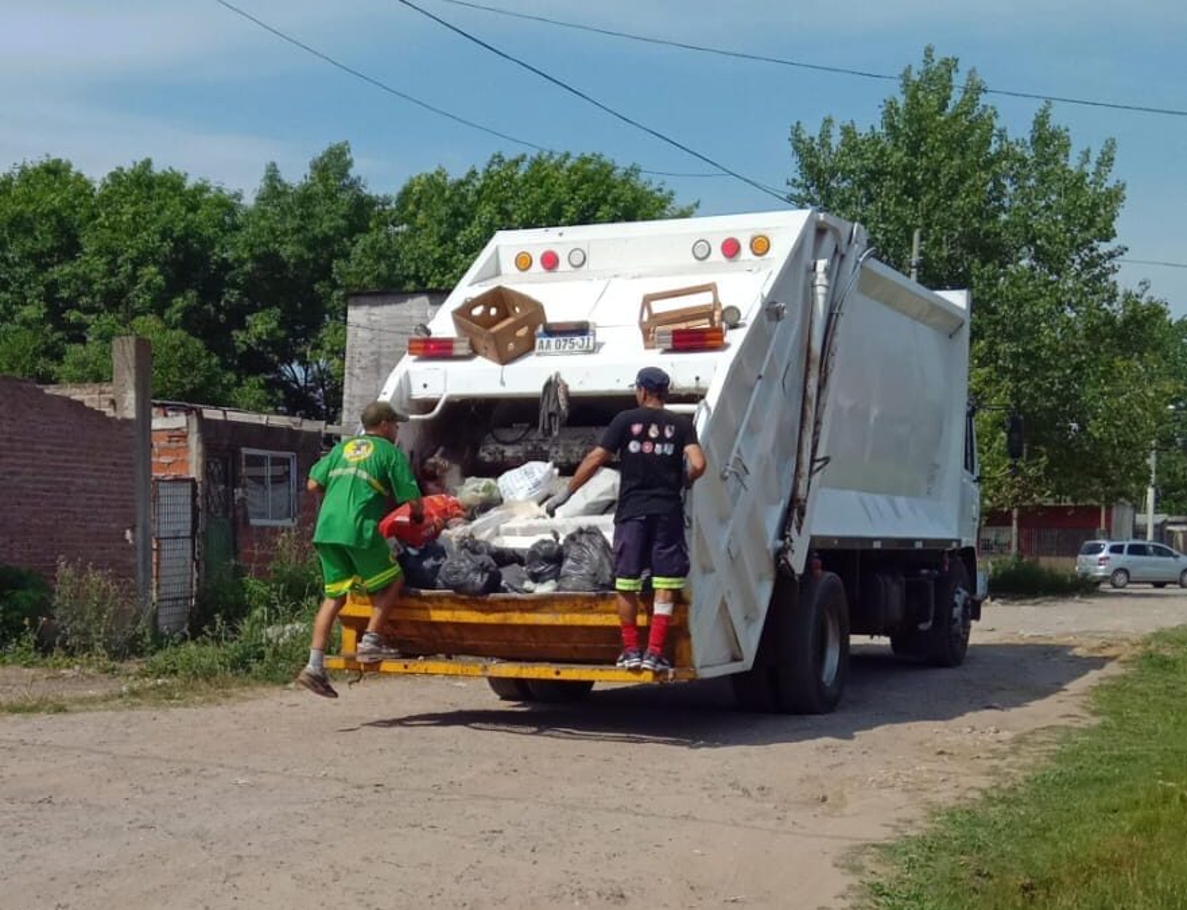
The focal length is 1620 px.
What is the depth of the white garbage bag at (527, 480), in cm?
959.4
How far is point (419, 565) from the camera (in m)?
9.039
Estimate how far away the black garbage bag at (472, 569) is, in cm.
885.2
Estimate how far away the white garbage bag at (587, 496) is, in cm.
925.8
